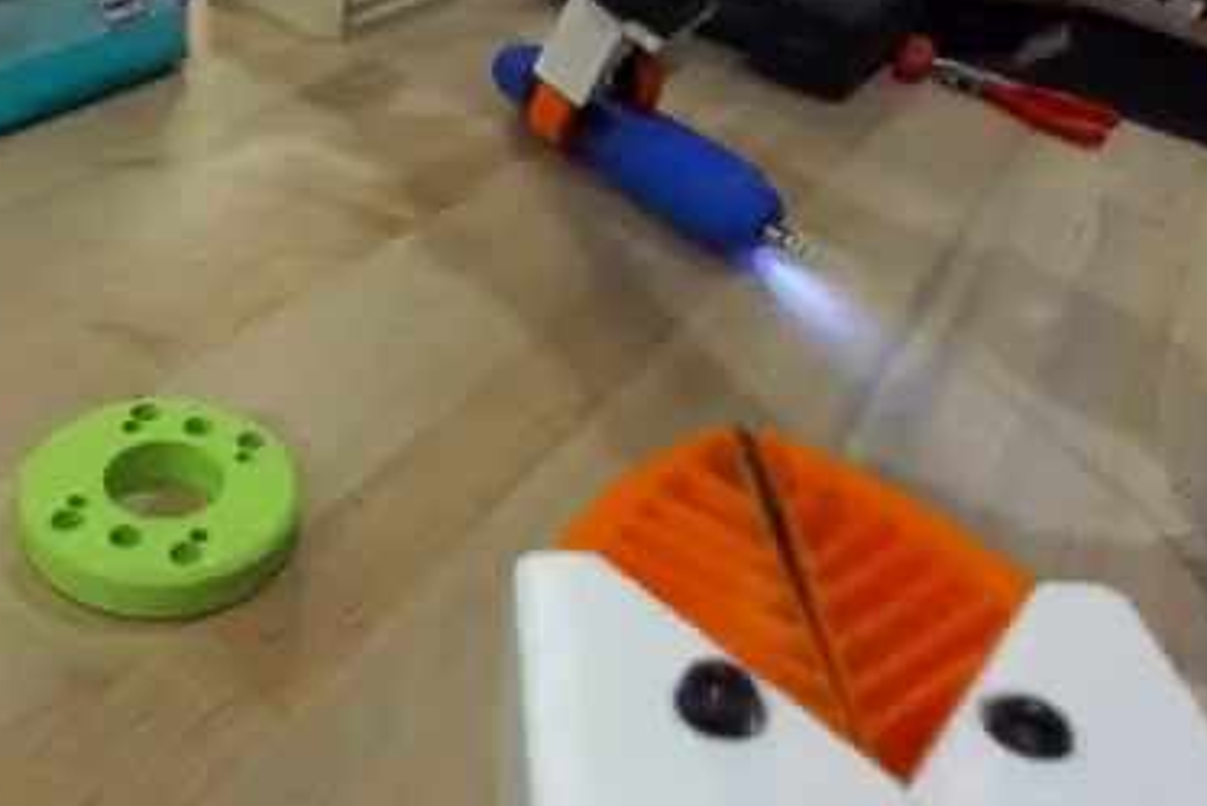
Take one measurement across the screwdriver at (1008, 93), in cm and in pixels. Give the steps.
Actual span ≈ 15.6 cm
Endpoints: (896, 52), (1111, 132)
Span in pixels = √((1111 − 896)² + (132 − 52)²) = 229 px
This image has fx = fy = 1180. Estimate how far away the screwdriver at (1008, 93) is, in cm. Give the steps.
Depth = focal length × actual span ÷ span in pixels = 1180 × 15.6 ÷ 229 = 80.4 cm
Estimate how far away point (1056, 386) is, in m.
0.554
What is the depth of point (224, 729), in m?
0.335
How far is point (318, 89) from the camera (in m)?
0.694
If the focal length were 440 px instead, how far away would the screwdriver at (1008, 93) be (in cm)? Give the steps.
Depth = focal length × actual span ÷ span in pixels = 440 × 15.6 ÷ 229 = 30.0 cm
